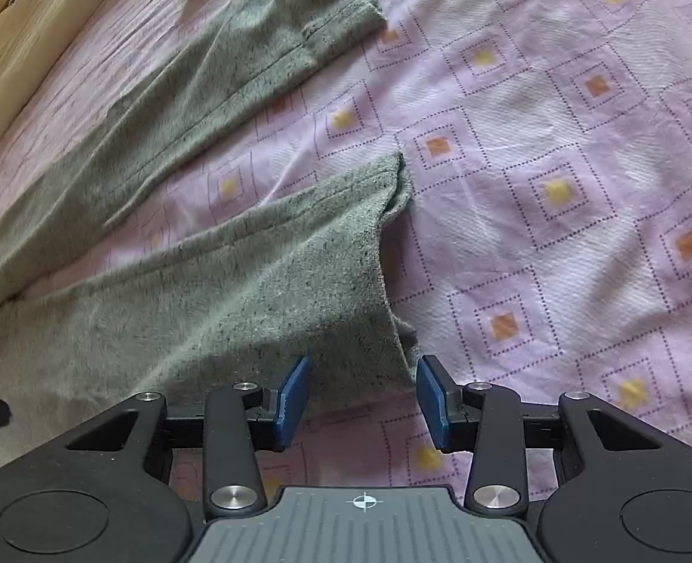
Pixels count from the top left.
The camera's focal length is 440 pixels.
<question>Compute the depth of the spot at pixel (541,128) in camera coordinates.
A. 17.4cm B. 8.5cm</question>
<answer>A.</answer>
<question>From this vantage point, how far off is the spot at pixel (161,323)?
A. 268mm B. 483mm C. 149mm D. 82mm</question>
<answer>A.</answer>
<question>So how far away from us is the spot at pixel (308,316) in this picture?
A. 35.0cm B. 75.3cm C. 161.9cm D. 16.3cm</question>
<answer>D.</answer>
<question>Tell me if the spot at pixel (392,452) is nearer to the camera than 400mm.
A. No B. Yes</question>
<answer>B.</answer>
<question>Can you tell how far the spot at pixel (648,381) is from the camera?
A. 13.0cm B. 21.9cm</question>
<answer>A.</answer>
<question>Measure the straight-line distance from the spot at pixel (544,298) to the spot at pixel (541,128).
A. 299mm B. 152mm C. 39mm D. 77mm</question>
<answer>D.</answer>
